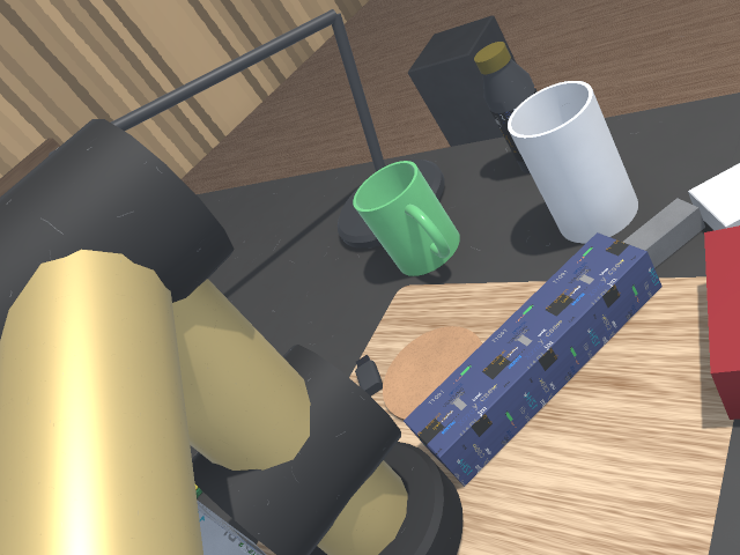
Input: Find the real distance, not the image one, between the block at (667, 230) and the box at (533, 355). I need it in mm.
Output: Approximately 141mm.
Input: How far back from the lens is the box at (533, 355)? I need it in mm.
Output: Around 452mm.
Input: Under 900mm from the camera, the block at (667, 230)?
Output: Yes
